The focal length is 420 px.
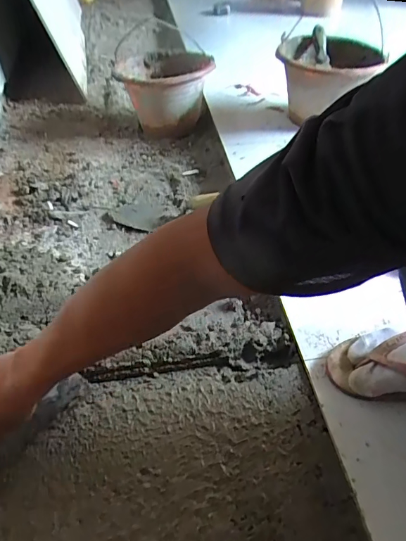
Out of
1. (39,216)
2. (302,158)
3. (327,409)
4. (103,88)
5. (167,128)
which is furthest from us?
(103,88)

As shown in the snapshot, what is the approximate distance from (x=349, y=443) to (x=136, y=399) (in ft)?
0.901

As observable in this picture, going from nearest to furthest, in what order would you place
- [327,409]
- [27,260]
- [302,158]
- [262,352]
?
[302,158], [327,409], [262,352], [27,260]

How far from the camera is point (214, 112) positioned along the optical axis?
46.80 inches

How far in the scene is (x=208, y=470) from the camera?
0.490m

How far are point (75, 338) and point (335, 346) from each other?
39.7 centimetres

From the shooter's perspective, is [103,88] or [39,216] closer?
[39,216]

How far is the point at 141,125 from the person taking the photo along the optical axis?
119.9 cm

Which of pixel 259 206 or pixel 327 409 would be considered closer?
pixel 259 206

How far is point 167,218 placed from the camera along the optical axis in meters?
0.893

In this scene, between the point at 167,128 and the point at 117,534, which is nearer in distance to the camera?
the point at 117,534

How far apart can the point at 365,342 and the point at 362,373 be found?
5.1 centimetres

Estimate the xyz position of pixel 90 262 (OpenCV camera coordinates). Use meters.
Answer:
(-0.215, -0.015, 0.798)

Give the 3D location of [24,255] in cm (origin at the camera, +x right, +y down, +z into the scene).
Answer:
(-34.4, -3.0, 80.7)

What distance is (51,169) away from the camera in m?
1.072

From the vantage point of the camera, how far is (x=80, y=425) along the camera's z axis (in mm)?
527

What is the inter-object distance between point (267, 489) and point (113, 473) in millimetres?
179

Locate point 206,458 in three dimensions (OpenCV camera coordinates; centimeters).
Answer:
(0.4, 22.7, 50.0)

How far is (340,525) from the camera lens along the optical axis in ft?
1.486

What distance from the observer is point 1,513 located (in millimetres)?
453

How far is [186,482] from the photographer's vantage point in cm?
47.9

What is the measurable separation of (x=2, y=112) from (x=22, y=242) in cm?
66.3
